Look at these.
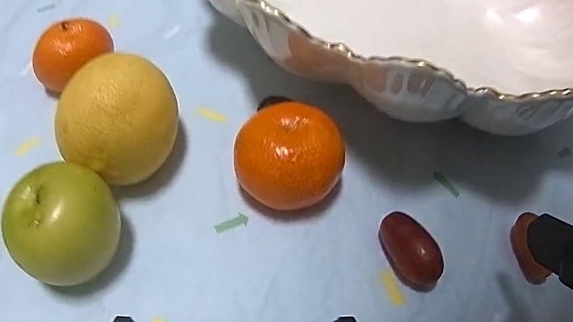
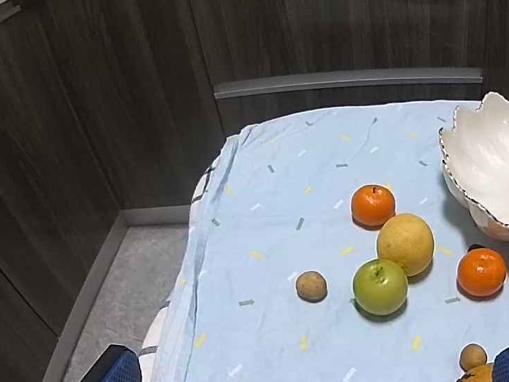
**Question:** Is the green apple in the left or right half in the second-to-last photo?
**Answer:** left

